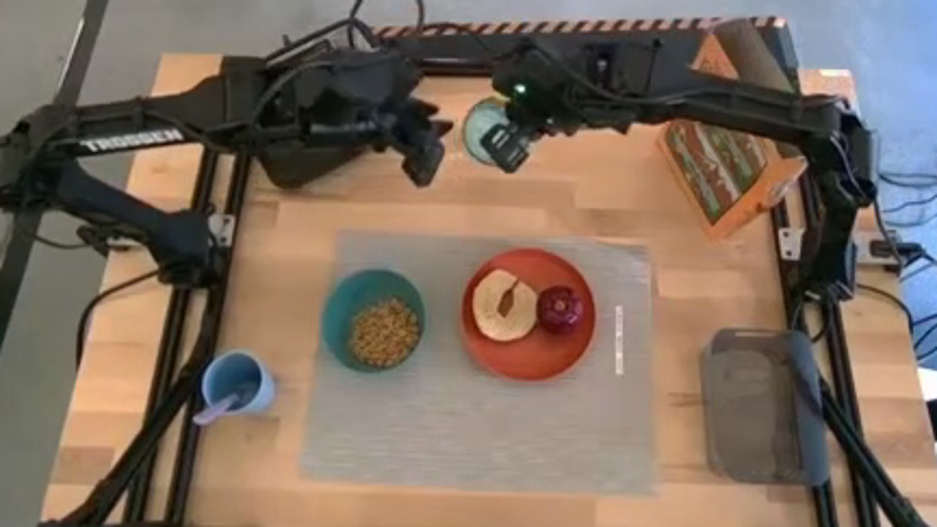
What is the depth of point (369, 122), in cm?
73.9
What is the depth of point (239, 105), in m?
0.652
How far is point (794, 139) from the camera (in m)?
0.677
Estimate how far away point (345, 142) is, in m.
0.732
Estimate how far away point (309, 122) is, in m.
0.684
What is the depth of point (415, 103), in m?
0.828
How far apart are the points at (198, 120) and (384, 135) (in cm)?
19.3
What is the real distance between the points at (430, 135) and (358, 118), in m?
0.077
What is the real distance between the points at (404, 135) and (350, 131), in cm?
6.7
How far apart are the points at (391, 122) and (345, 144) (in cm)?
5.7
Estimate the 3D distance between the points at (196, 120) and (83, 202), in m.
0.217
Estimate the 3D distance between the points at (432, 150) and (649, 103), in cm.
22.7
